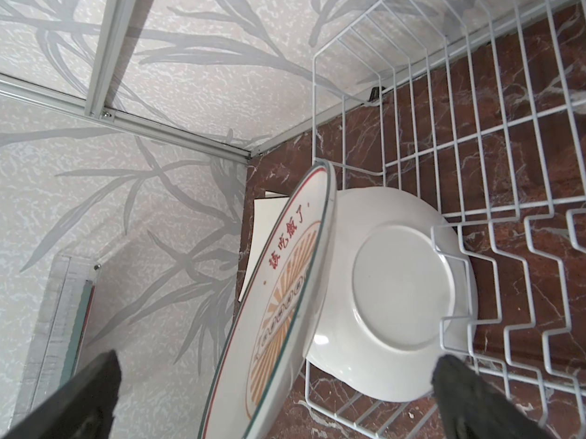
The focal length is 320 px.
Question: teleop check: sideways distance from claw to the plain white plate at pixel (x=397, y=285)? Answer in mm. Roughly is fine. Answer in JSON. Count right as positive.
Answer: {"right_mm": 126}

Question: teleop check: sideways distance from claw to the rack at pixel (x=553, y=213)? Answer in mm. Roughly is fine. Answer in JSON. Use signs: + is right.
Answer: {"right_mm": 259}

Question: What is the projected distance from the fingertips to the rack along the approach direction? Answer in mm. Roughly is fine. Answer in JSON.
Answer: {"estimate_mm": 182}

